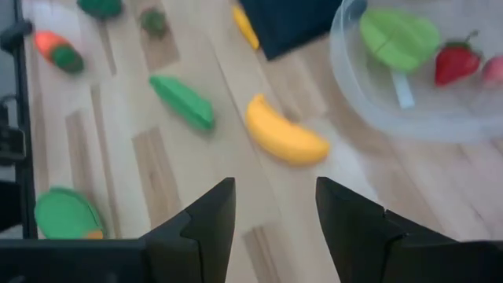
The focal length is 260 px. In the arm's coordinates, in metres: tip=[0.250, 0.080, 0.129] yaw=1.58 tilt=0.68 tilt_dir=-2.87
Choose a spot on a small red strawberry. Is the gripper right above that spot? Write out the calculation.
Small red strawberry: pixel (458, 60)
Going straight down, the gripper lands at: (296, 206)
Error right in the picture ≈ 0.149 m
Error up in the picture ≈ 0.120 m
Picture right, in the arm's axes = (cos(yaw), sin(yaw)) = (cos(1.58), sin(1.58)) = (-0.009, 1.000)
Picture up, in the arm's axes = (-sin(yaw), cos(yaw)) = (-1.000, -0.009)
Move = error right * picture right + error up * picture up = 0.149 * (-0.009, 1.000) + 0.120 * (-1.000, -0.009) = (-0.121, 0.148) m
New position = tip + move = (0.250, 0.080) + (-0.121, 0.148) = (0.129, 0.228) m
Distance to move = sqrt((-0.121)^2 + 0.148^2) = 0.191 m
Lined up (within 0.02 m)? 0.191 >= 0.02, so no
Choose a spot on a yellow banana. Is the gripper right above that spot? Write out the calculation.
Yellow banana: pixel (291, 141)
Going straight down, the gripper lands at: (296, 206)
Error right in the picture ≈ 0.001 m
Error up in the picture ≈ 0.056 m
Picture right, in the arm's axes = (cos(yaw), sin(yaw)) = (cos(1.58), sin(1.58)) = (-0.009, 1.000)
Picture up, in the arm's axes = (-sin(yaw), cos(yaw)) = (-1.000, -0.009)
Move = error right * picture right + error up * picture up = 0.001 * (-0.009, 1.000) + 0.056 * (-1.000, -0.009) = (-0.056, 0.000) m
New position = tip + move = (0.250, 0.080) + (-0.056, 0.000) = (0.194, 0.080) m
Distance to move = sqrt((-0.056)^2 + 0.000^2) = 0.056 m
Lined up (within 0.02 m)? 0.056 >= 0.02, so no
